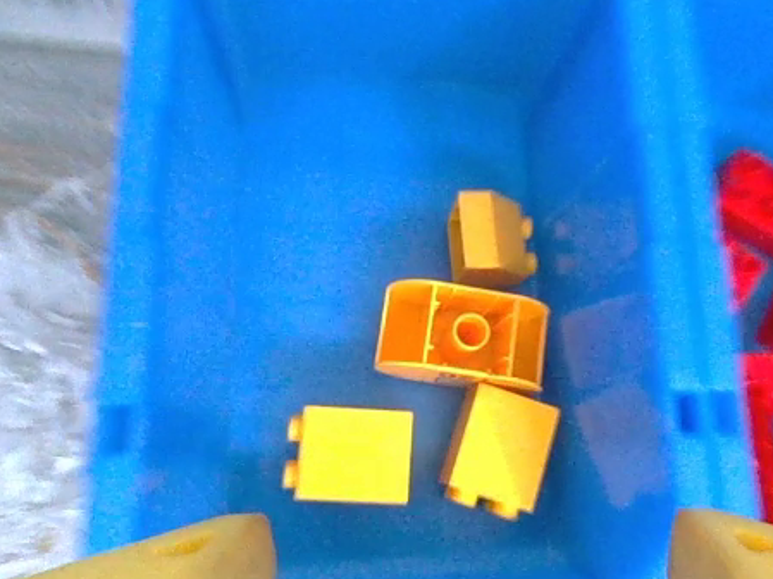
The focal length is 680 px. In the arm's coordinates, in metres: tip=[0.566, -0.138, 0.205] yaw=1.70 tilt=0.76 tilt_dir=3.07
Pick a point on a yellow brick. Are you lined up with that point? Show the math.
Yellow brick: at (353, 450)
Going straight down, the gripper lands at: (386, 517)
Error right in the picture ≈ -0.014 m
Error up in the picture ≈ 0.023 m
Picture right, in the arm's axes = (cos(yaw), sin(yaw)) = (cos(1.70), sin(1.70)) = (-0.129, 0.992)
Picture up, in the arm's axes = (-sin(yaw), cos(yaw)) = (-0.992, -0.129)
Move = error right × picture right + error up × picture up = -0.014 × (-0.129, 0.992) + 0.023 × (-0.992, -0.129) = (-0.021, -0.017) m
Target = tip + move = (0.566, -0.138) + (-0.021, -0.017) = (0.545, -0.155) m
Length of the move = √((-0.021)² + (-0.017)²) = 0.027 m
Lined up (within 0.02 m)? 0.027 ≥ 0.02, so no
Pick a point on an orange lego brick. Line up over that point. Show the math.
Orange lego brick: at (448, 333)
Going straight down, the gripper lands at: (386, 517)
Error right in the picture ≈ 0.018 m
Error up in the picture ≈ 0.065 m
Picture right, in the arm's axes = (cos(yaw), sin(yaw)) = (cos(1.70), sin(1.70)) = (-0.129, 0.992)
Picture up, in the arm's axes = (-sin(yaw), cos(yaw)) = (-0.992, -0.129)
Move = error right × picture right + error up × picture up = 0.018 × (-0.129, 0.992) + 0.065 × (-0.992, -0.129) = (-0.067, 0.009) m
Target = tip + move = (0.566, -0.138) + (-0.067, 0.009) = (0.499, -0.129) m
Length of the move = √((-0.067)² + 0.009²) = 0.068 m
Lined up to begin with (within 0.02 m)? 0.068 ≥ 0.02, so no
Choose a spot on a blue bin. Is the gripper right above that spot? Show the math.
Blue bin: at (360, 52)
Going straight down, the gripper lands at: (386, 517)
Error right in the picture ≈ -0.018 m
Error up in the picture ≈ 0.186 m
Picture right, in the arm's axes = (cos(yaw), sin(yaw)) = (cos(1.70), sin(1.70)) = (-0.129, 0.992)
Picture up, in the arm's axes = (-sin(yaw), cos(yaw)) = (-0.992, -0.129)
Move = error right × picture right + error up × picture up = -0.018 × (-0.129, 0.992) + 0.186 × (-0.992, -0.129) = (-0.182, -0.042) m
Target = tip + move = (0.566, -0.138) + (-0.182, -0.042) = (0.384, -0.180) m
Length of the move = √((-0.182)² + (-0.042)²) = 0.187 m
Lined up (within 0.02 m)? 0.187 ≥ 0.02, so no
